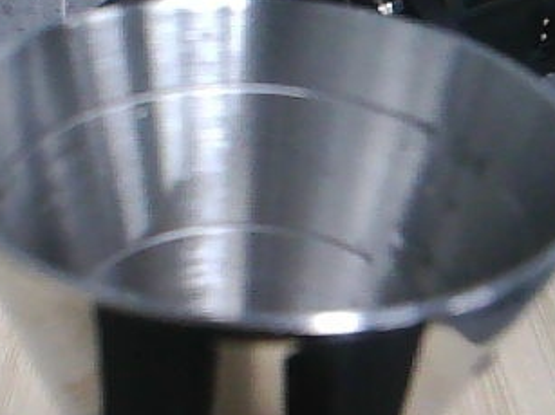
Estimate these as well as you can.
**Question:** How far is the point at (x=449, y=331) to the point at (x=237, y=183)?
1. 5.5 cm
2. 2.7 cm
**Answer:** 1

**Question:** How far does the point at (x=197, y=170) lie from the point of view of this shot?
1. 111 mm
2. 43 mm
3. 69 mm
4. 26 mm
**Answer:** 1

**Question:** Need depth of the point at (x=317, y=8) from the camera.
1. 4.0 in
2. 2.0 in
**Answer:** 1

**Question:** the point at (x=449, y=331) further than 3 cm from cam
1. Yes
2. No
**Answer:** 1

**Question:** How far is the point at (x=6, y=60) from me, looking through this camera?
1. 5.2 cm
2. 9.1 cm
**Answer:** 2

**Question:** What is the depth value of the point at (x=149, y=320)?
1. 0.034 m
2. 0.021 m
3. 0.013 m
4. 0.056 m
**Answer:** 4

